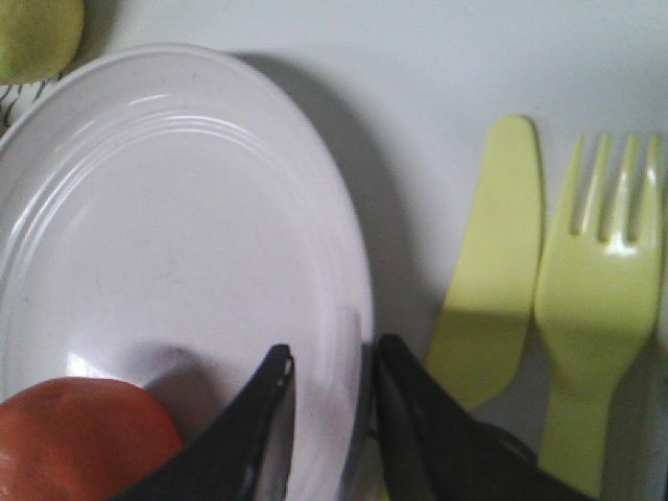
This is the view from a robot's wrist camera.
Camera distance of the orange seen at (73, 439) (centimetres)? Answer in a sentence. -> The distance between the camera and the orange seen at (73, 439) comes out to 13.0 cm.
The pale yellow knife seen at (496, 262) and the spot at pixel (212, 323): which one is nearer to the camera? Answer in a sentence. -> Looking at the pale yellow knife seen at (496, 262) and the spot at pixel (212, 323), the camera sits closer to the pale yellow knife seen at (496, 262).
I need to know if the spot at pixel (540, 24) is closer than 40 cm to the camera. -> Yes
How long would a straight line from the off-white plate seen at (179, 231) to the orange seen at (73, 439) be (centimetres)? Answer in a sentence. -> From the off-white plate seen at (179, 231) to the orange seen at (73, 439) it is 7.8 cm.
Give the depth of the spot at pixel (589, 49) relative to the camera. Report lengths in centimetres. Answer in a sentence. -> The spot at pixel (589, 49) lies at roughly 13.8 cm from the camera.
Between the spot at pixel (448, 444) and the spot at pixel (154, 89), how much farther out is the latter (centimetres)? Answer in a sentence. -> With the spot at pixel (448, 444) set to zero depth, the spot at pixel (154, 89) sits at 11.6 cm.
Can you tell how far the off-white plate seen at (179, 231) is from the camera (centimetres)? Answer in a sentence. -> From the lens, the off-white plate seen at (179, 231) is about 18.6 cm away.
